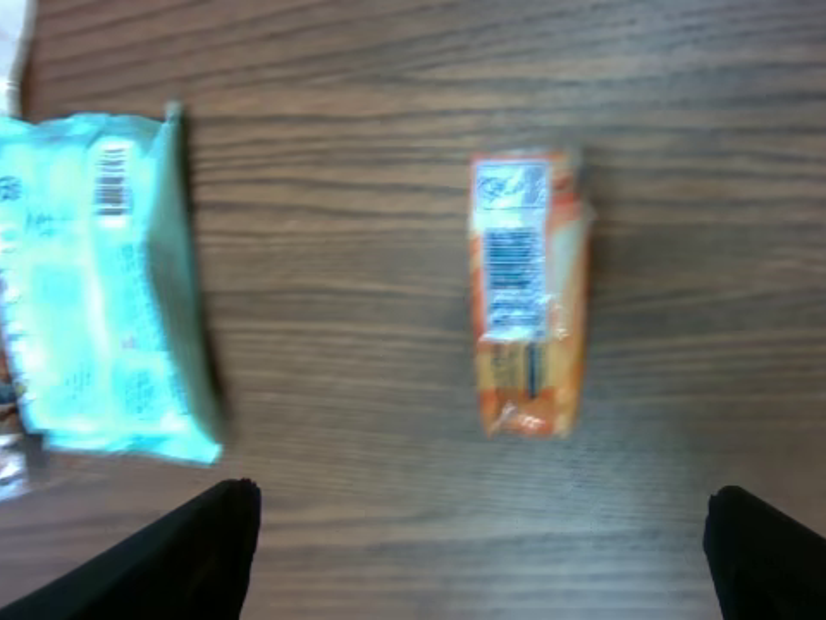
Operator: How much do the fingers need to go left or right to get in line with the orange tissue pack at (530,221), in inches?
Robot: 0.4in to the right
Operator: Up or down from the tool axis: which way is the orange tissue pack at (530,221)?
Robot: Up
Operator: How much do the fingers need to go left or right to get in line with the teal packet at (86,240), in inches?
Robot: 5.6in to the left
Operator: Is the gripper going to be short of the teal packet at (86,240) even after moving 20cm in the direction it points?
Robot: No
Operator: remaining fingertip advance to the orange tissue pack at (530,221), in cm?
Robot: 5.7cm
